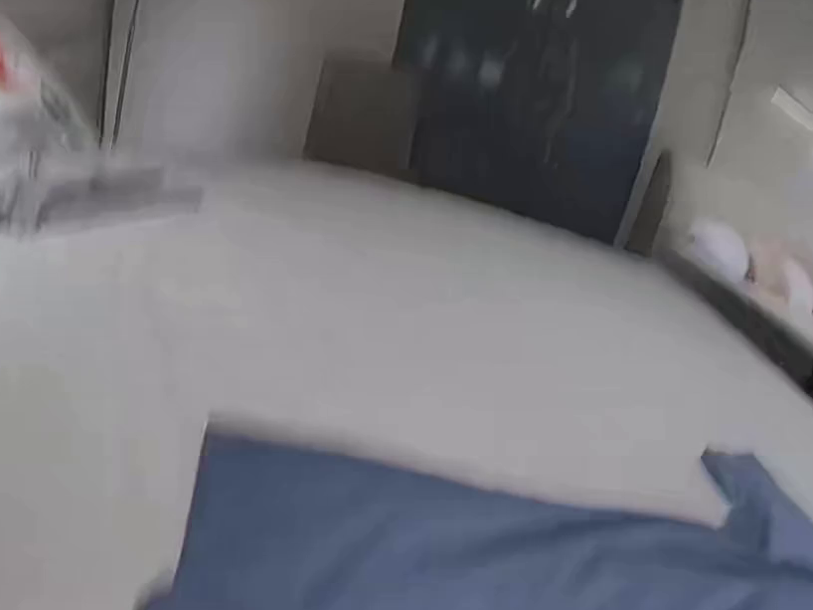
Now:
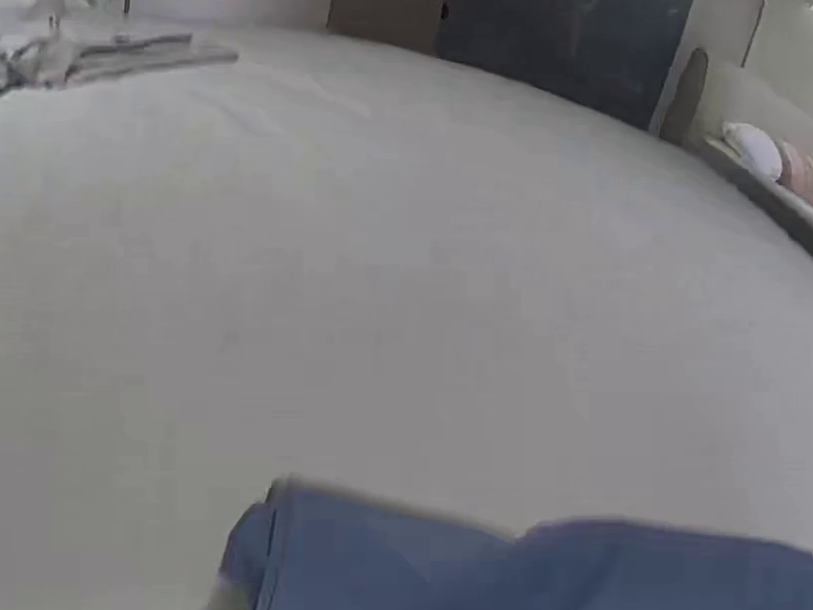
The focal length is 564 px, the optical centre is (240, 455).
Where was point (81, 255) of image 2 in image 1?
[20, 428]
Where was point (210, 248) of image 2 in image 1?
[134, 424]
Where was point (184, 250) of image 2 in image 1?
[111, 425]
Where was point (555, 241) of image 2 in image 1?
[476, 394]
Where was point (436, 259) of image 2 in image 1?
[347, 427]
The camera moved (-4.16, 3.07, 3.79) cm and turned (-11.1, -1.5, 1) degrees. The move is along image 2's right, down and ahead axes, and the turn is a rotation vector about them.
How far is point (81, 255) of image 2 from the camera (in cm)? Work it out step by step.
Same point in image 1: (20, 428)
Lens distortion: too large to triangulate
Depth by eye: about 28.9 cm
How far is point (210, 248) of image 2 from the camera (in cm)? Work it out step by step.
Same point in image 1: (134, 424)
Lens distortion: too large to triangulate
Depth by eye: about 30.4 cm
